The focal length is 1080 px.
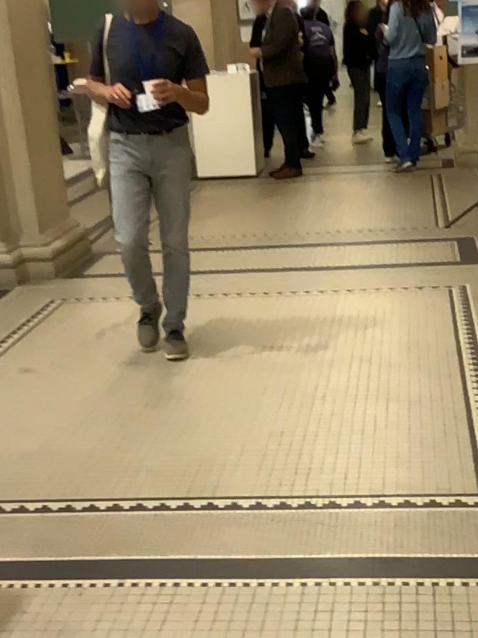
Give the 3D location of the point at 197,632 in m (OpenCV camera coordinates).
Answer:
(-0.11, 0.81, 2.76)

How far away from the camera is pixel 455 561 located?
3.00 metres

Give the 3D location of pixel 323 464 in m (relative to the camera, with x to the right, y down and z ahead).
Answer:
(0.29, 0.50, 3.71)

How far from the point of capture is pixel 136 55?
480cm

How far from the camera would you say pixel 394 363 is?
467 centimetres

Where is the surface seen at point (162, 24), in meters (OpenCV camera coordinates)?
(-0.34, -1.30, 4.84)

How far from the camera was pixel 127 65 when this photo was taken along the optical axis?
4807mm

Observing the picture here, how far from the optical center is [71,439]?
4125 millimetres

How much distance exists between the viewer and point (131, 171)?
194 inches

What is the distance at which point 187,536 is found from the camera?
3290mm

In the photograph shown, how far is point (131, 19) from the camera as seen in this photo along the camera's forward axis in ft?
15.8

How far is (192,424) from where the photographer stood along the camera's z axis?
13.7 feet
